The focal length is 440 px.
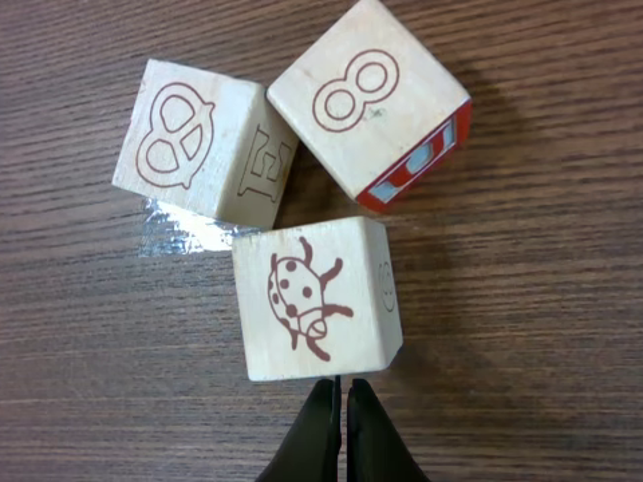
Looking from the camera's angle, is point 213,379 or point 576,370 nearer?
point 576,370

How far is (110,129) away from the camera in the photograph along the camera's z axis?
0.457ft

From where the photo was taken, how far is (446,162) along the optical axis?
4.29 inches

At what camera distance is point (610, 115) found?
3.87 inches

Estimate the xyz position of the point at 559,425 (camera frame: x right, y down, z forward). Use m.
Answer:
(0.056, 0.043, 0.099)

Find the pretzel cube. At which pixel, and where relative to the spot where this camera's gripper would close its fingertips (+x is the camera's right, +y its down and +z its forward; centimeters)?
[180, 134], offset (-3.5, -5.8, 0.1)

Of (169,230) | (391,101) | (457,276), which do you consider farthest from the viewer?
(169,230)

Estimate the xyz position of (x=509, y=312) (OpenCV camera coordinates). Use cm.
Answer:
(4.6, 1.7, 10.3)

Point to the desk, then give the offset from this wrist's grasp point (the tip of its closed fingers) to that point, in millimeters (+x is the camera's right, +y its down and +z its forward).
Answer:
(615, 269), offset (64, -28, 2)

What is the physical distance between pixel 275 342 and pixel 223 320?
42 millimetres

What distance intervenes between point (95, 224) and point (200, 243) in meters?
0.038

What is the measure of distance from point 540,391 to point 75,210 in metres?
0.144

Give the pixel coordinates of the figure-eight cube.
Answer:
(367, 99)

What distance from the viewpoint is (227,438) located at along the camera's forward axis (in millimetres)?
123

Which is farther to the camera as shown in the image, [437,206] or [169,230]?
[169,230]

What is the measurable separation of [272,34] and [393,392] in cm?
10.4

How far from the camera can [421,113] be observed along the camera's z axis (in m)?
0.082

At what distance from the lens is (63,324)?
14.1cm

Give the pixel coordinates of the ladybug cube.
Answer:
[316,301]

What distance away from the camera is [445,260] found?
108 mm

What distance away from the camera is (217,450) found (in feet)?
0.407
